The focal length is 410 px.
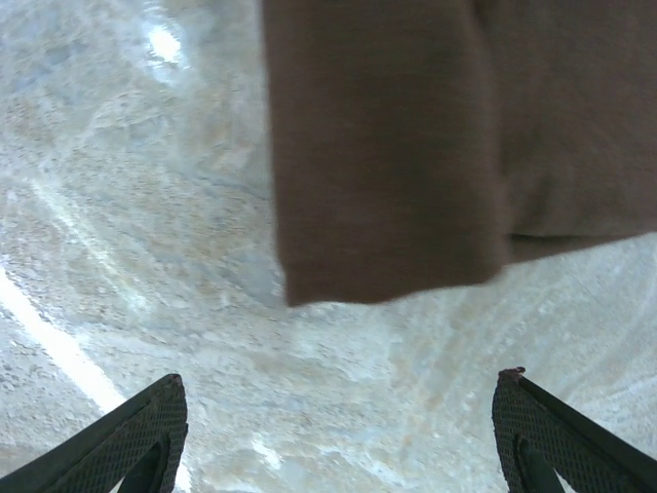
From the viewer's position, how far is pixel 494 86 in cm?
17.7

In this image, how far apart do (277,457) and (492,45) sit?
20.6 cm

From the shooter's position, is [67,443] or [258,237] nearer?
[67,443]

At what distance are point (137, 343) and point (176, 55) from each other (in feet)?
0.374

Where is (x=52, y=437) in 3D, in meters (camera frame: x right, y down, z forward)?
(-0.109, 0.073, 0.155)

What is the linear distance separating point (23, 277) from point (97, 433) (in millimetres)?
114

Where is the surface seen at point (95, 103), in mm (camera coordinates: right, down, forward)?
(-89, -54, 149)

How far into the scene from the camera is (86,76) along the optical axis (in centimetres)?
14.8

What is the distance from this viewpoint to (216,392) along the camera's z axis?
170mm

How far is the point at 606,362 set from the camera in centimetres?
22.7

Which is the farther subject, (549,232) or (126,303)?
(549,232)

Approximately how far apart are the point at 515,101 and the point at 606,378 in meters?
0.166

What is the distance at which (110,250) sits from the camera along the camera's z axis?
15.5cm

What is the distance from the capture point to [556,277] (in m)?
0.213

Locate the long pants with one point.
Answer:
[411,154]

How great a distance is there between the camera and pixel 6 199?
0.144 meters

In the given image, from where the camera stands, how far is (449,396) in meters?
0.201

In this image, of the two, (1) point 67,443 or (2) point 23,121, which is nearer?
(1) point 67,443
